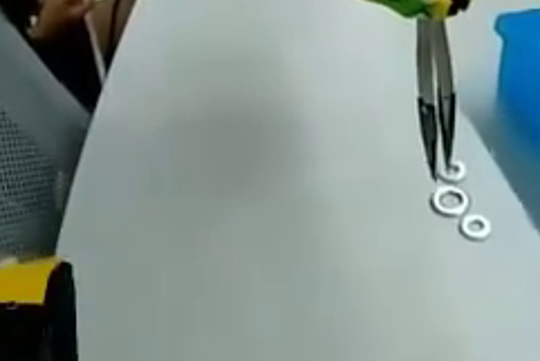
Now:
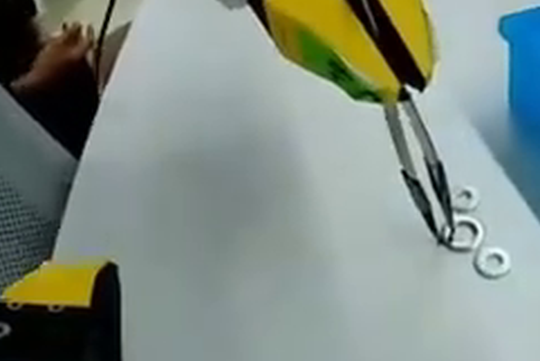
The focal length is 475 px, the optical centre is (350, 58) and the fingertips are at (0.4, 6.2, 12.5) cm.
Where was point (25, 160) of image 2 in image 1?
[41, 111]
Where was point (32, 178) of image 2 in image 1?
[47, 128]
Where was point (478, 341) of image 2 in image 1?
[460, 294]
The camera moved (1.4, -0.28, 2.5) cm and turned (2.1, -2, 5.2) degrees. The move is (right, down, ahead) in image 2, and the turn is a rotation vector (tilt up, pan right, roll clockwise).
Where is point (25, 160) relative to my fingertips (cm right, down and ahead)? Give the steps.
Match in image 1: (41, 111)
Lens distortion: too large to triangulate
Estimated depth ~ 24.0 cm
Right of the camera ~ -20.2 cm
Down from the camera ~ 6.4 cm
Offset = (right, down, depth) - fingertips = (-20.2, 6.4, 24.0) - (0.4, 6.2, 12.5) = (-20.6, 0.2, 11.5) cm
Between the fingers? no
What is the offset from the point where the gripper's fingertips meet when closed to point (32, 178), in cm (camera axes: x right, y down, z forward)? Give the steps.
Match in image 1: (47, 128)
Lens distortion: too large to triangulate
Estimated depth ~ 24.0 cm
Right of the camera ~ -19.7 cm
Down from the camera ~ 7.5 cm
Offset = (right, down, depth) - fingertips = (-19.7, 7.5, 24.0) - (0.4, 6.2, 12.5) = (-20.1, 1.3, 11.5) cm
Between the fingers? no
